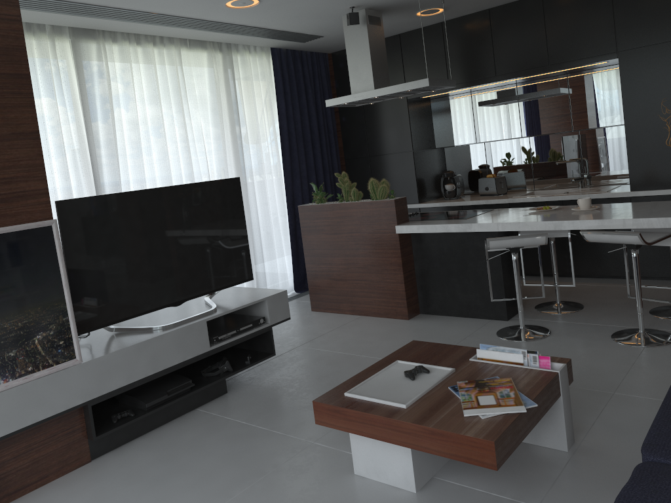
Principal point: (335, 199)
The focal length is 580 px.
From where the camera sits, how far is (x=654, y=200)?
15.5 ft

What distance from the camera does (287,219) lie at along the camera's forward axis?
604 centimetres

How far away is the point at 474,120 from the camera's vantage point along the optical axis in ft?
20.1

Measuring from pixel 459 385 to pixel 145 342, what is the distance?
1.66 meters

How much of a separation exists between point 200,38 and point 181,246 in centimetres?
244

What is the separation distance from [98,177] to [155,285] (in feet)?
5.11

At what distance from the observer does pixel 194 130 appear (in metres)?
5.25

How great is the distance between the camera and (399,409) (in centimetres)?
222

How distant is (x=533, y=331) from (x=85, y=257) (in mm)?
2829

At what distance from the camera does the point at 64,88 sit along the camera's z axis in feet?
14.4

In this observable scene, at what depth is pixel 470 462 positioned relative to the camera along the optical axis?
1.96m

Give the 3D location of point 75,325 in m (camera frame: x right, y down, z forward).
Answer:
(-1.25, 0.60, 2.77)

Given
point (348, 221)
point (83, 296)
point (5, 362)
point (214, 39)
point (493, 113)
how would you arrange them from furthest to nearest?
point (493, 113) > point (214, 39) > point (348, 221) > point (83, 296) > point (5, 362)

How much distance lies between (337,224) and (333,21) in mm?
1825

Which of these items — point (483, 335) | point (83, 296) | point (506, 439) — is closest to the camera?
point (506, 439)

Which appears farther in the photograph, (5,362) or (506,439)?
(5,362)

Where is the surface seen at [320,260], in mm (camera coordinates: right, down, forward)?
(-129, 537, 5079)

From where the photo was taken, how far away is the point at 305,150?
6320 millimetres

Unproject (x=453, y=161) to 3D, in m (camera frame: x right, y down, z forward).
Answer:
(1.34, -0.44, 6.57)

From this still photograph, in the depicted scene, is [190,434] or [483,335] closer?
[190,434]

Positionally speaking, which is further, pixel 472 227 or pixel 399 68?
pixel 399 68

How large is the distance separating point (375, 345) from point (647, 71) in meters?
3.09

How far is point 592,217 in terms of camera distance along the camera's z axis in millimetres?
3659
